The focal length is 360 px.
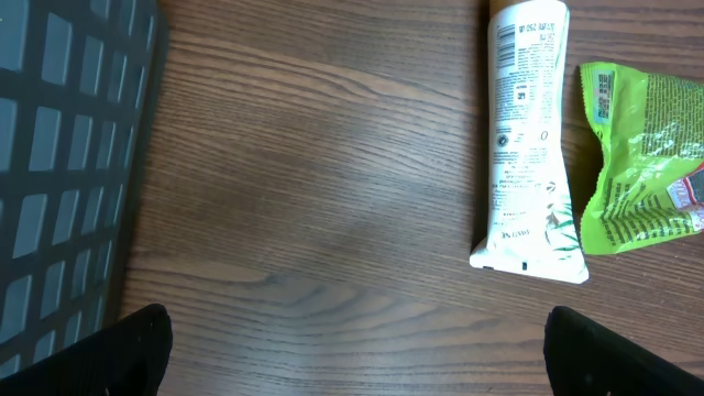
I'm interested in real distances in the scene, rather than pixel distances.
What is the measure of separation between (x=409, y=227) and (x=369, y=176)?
0.050 meters

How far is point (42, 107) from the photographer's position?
142 millimetres

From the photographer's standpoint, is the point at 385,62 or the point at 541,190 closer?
the point at 541,190

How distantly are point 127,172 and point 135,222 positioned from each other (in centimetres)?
5.1

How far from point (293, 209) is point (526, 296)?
19.7cm

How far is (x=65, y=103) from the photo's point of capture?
156 mm

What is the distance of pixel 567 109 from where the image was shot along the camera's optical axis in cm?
27.1

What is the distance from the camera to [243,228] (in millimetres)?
273

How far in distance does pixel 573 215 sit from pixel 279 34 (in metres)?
0.259

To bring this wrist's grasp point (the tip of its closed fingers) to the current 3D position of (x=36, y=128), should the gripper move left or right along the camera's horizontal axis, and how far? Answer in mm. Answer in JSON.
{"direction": "left", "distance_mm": 126}

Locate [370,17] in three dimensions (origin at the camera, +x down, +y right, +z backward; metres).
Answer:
(-0.135, 0.012, -0.263)

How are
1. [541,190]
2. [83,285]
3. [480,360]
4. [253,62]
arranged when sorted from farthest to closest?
[480,360], [253,62], [541,190], [83,285]

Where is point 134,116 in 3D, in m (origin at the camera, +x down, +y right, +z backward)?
(-0.054, -0.143, -0.231)

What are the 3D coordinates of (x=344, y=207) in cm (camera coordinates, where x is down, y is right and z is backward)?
(0.6, -0.7, -27.4)

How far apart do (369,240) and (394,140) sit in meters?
0.079

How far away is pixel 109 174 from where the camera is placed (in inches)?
8.40

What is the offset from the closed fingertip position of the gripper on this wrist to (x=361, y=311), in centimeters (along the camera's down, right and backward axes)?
(5.5, 0.6, -18.6)

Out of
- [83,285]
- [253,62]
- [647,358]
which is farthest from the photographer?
[253,62]

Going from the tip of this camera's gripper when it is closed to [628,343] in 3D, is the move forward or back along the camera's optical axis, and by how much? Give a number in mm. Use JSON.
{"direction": "back", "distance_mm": 23}

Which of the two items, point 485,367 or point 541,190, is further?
point 485,367

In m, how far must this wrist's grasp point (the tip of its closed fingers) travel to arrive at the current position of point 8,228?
0.141

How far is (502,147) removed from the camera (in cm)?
23.7

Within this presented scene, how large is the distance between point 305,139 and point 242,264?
0.354 ft

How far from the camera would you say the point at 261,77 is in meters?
0.265

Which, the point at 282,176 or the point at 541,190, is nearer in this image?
the point at 541,190

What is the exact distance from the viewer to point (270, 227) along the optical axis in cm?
27.4

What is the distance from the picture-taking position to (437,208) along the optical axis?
27.5 centimetres
